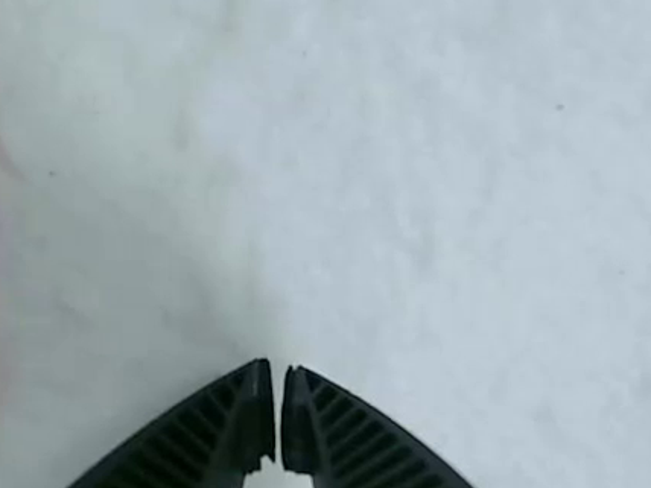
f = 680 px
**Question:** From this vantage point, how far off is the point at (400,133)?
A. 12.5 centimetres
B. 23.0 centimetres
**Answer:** A

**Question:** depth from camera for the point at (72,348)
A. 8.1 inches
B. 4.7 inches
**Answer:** B

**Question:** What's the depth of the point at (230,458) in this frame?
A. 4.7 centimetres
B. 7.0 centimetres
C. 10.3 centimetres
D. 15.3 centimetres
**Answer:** C

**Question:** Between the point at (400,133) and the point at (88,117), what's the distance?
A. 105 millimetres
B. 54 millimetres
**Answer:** B

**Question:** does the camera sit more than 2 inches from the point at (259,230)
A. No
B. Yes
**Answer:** B

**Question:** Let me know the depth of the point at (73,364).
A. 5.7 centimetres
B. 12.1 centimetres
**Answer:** B

